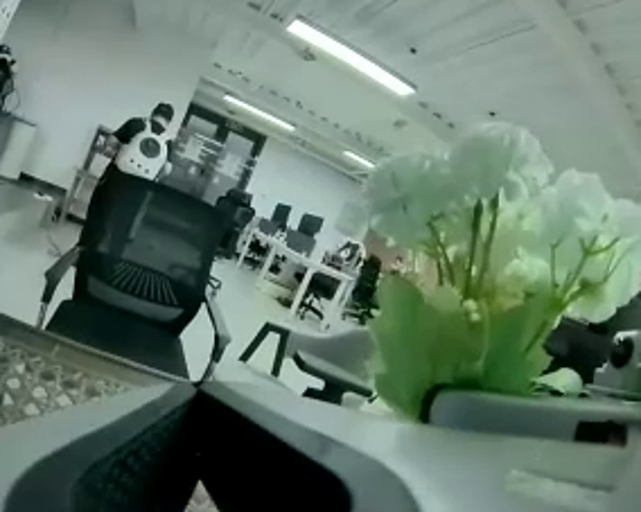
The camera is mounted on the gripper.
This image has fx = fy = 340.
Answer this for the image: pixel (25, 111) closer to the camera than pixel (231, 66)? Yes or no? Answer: Yes
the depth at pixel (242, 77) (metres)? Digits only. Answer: 3.94
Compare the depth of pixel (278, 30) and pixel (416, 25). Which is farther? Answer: pixel (278, 30)
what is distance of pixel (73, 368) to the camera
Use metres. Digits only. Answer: 0.46
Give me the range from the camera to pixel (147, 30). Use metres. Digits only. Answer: 3.17
